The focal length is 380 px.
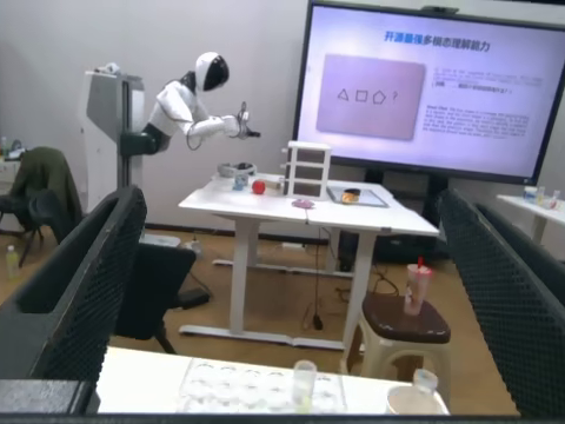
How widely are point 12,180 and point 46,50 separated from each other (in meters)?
1.170

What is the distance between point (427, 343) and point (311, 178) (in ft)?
3.451

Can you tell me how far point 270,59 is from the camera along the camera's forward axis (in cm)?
314.6

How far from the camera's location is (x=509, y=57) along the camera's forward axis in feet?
9.216

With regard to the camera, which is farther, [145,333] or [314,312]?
[314,312]

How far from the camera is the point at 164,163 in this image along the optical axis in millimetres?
3425

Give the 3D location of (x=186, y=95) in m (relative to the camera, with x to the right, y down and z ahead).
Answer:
(-0.508, -0.611, 1.996)

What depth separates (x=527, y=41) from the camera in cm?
278.4

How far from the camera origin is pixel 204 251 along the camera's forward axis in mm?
3155

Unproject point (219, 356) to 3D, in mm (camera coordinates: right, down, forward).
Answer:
(-310, 704, 1841)

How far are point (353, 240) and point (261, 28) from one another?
185.7cm

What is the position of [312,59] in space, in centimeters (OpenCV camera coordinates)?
(21.8, -112.9, 285.3)

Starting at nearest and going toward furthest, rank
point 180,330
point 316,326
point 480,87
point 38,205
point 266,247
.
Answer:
point 38,205 < point 180,330 < point 316,326 < point 480,87 < point 266,247

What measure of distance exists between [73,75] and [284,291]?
258.4 centimetres

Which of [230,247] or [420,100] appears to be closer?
[420,100]

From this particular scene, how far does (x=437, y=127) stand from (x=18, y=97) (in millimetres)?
3560

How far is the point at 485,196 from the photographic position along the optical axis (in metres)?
3.372

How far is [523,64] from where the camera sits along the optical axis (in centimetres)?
281.9

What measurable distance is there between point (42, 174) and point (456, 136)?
10.253 feet

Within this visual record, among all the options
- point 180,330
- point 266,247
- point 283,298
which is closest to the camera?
point 180,330

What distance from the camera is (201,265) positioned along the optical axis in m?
2.849

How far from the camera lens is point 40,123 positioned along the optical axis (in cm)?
333.1

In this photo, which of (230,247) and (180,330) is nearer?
(180,330)
